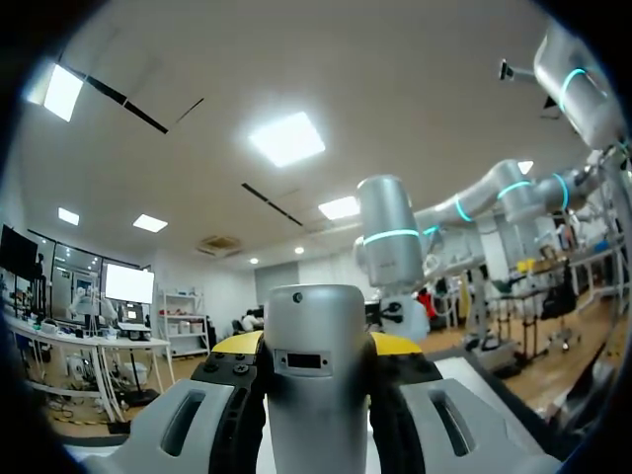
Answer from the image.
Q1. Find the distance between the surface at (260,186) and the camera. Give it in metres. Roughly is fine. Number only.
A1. 2.69

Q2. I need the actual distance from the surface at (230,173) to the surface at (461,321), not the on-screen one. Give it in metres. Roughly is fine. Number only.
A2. 5.39

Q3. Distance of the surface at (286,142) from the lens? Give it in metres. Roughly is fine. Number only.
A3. 1.91

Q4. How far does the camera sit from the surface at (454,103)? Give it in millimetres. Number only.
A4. 1487

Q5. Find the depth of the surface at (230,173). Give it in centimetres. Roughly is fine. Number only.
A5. 230

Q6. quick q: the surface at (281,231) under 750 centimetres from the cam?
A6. Yes.

